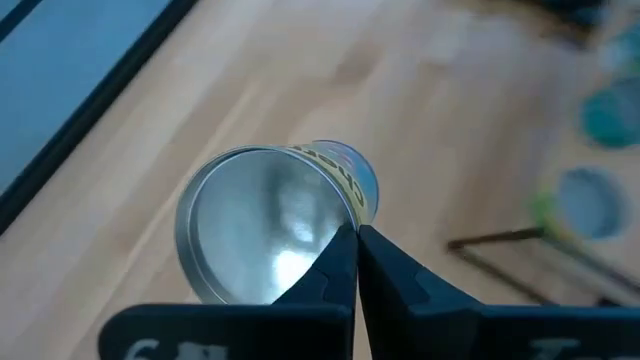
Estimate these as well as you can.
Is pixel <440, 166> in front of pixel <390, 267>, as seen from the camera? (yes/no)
no
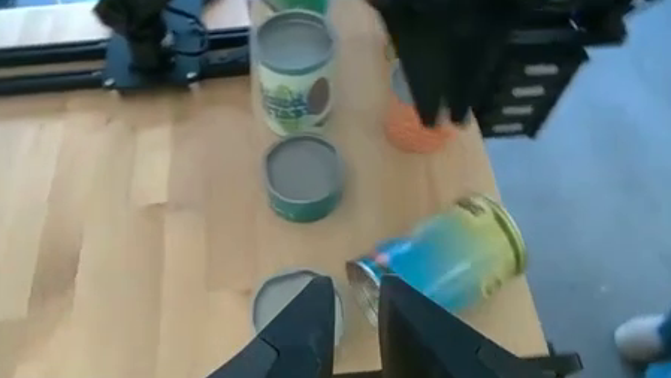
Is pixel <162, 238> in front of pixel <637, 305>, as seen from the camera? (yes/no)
yes
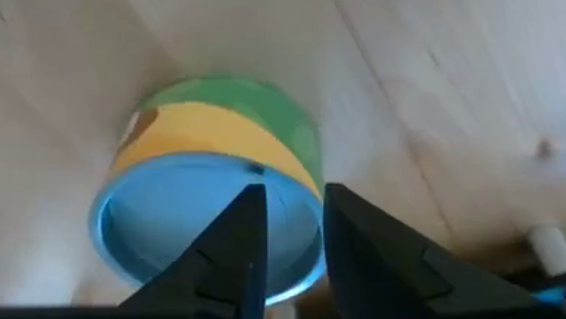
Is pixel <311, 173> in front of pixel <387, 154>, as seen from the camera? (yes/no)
yes
